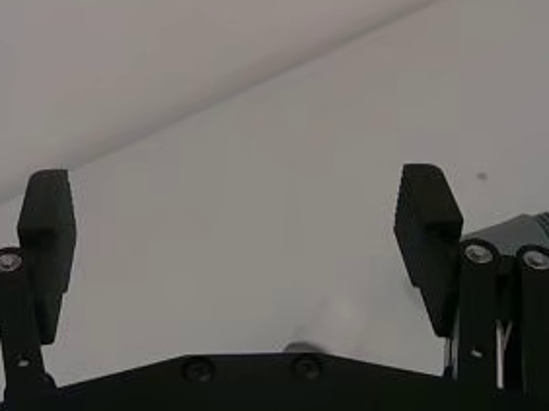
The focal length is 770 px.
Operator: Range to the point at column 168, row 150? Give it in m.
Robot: About 0.391m
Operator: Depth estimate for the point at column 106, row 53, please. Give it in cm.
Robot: About 38.5cm
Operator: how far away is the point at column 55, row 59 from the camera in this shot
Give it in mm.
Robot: About 369mm
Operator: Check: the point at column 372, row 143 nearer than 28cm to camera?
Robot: Nope
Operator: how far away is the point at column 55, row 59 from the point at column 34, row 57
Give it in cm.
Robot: About 1.2cm
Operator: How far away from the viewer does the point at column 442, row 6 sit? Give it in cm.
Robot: About 50.1cm
